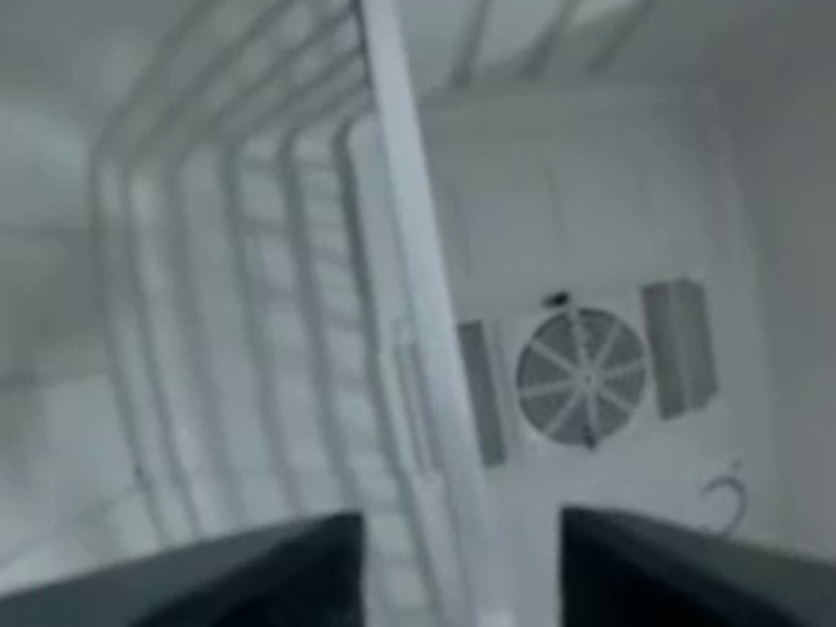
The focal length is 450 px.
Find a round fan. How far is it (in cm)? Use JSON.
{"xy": [577, 377], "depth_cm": 25.1}
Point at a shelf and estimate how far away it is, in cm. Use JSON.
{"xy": [401, 395], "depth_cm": 24.2}
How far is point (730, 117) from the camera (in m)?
0.25
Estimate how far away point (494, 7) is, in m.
0.17
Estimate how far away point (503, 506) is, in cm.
24.6
